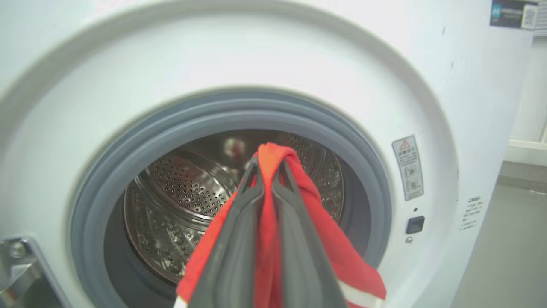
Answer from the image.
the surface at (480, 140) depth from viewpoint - 21.9 centimetres
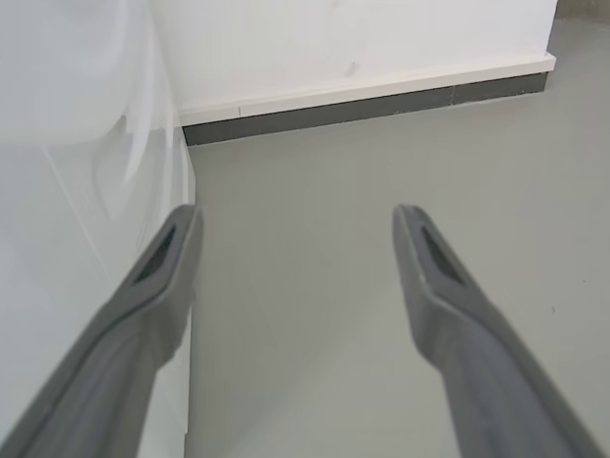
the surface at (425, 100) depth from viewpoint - 90.3 centimetres
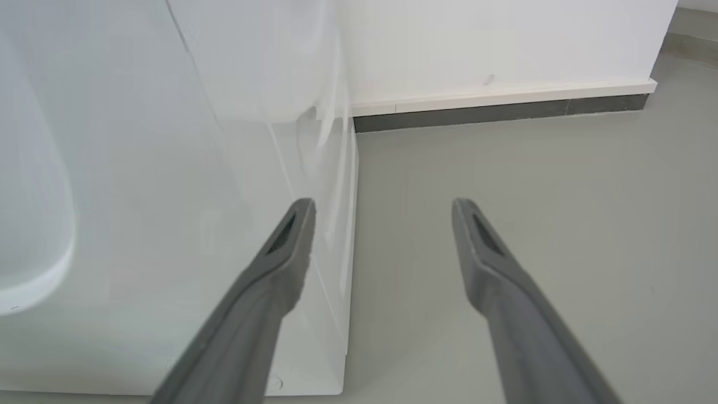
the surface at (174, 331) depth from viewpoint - 30.7 centimetres
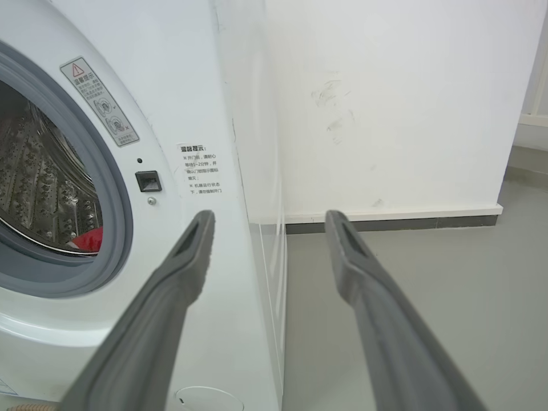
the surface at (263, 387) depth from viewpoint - 43.5 centimetres
